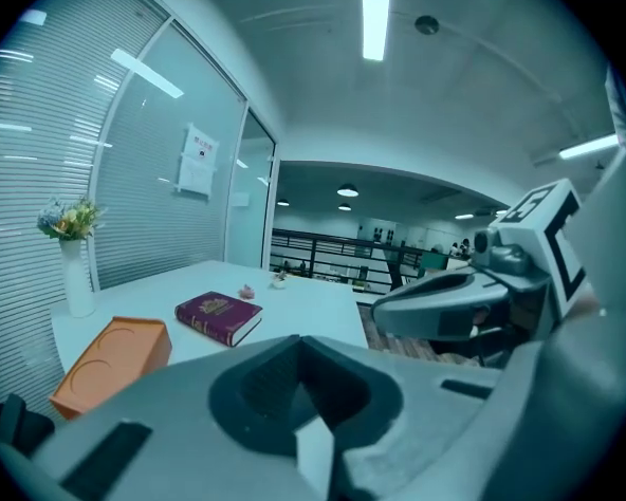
(1) From this vantage point, how far off is the point at column 299, row 204?
Solution: About 4.68 meters from the camera.
(2) From this vantage point, how far off is the point at column 219, row 328?
Solution: About 0.32 meters from the camera.
(3) From this vantage point, how far off is the point at column 335, row 138?
Solution: About 2.24 meters from the camera.
(4) From this vantage point, how far off is the point at column 355, row 124?
Solution: About 2.15 meters from the camera.
